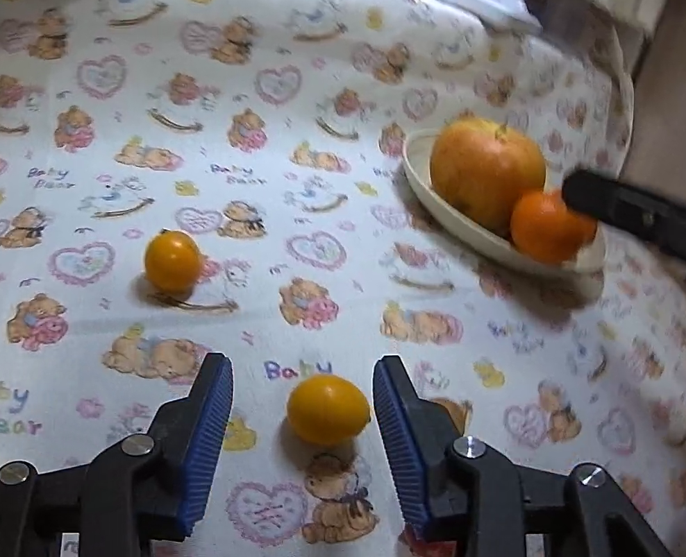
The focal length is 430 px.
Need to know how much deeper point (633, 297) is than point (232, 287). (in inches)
5.3 in
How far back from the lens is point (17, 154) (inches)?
8.9 in
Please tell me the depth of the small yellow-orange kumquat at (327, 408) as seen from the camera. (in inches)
5.8 in
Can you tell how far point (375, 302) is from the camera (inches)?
9.0 in
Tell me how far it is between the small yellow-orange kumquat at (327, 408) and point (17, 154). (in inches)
10.7 in
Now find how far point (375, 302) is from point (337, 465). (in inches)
3.8 in
